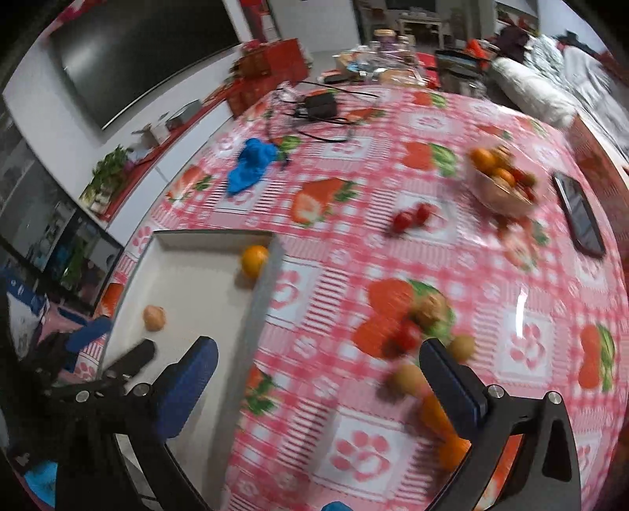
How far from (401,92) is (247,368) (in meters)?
0.592

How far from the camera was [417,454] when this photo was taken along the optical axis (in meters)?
0.135

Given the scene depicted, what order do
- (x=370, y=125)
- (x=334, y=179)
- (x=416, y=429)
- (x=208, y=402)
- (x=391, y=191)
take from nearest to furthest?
(x=416, y=429) → (x=208, y=402) → (x=391, y=191) → (x=334, y=179) → (x=370, y=125)

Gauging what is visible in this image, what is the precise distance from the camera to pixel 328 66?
2352 millimetres

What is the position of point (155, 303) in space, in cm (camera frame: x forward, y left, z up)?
(26.2, 20.9, -4.4)

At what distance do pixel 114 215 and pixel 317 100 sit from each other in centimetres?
140.9

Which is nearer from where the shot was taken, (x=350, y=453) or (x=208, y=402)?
(x=350, y=453)

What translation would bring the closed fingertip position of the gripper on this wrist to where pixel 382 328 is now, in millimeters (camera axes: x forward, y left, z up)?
(67, -54, -13)

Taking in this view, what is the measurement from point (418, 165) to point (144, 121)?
1998mm

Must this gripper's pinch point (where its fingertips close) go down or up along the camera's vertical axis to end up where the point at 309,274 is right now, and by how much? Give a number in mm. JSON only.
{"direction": "up", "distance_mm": 31}

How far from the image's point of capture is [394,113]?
37.4cm

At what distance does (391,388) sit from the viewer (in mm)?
169

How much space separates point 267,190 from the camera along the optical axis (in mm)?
322

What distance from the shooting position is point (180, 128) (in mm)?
1414

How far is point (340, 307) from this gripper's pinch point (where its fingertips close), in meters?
0.087

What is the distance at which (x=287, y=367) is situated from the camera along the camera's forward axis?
196mm

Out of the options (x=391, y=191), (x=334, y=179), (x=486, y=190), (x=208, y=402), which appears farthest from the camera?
(x=334, y=179)

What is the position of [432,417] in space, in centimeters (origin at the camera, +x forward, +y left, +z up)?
(13.1, -8.0, -10.3)

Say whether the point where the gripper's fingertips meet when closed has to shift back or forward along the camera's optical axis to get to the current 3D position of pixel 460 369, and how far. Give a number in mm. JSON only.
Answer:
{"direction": "back", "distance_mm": 53}

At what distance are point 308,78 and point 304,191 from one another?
9.259ft

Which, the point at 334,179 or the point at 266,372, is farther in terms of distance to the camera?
the point at 334,179

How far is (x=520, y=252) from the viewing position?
0.194 meters

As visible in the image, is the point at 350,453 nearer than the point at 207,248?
Yes

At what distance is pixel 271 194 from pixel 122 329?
0.281 meters

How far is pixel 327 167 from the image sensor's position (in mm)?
318

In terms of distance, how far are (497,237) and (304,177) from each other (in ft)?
0.839

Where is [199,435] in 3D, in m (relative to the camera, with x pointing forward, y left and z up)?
(0.171, 0.112, -0.158)
